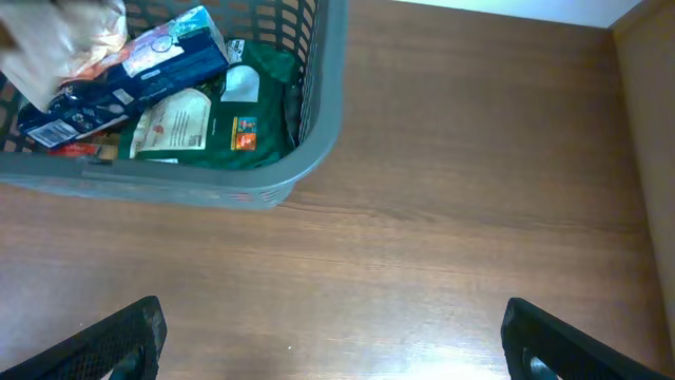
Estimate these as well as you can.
- fingertip plane to the teal packet at (x=214, y=127): 13.1 inches.
- the teal packet at (x=214, y=127) side relative to gripper (left/right): Left.
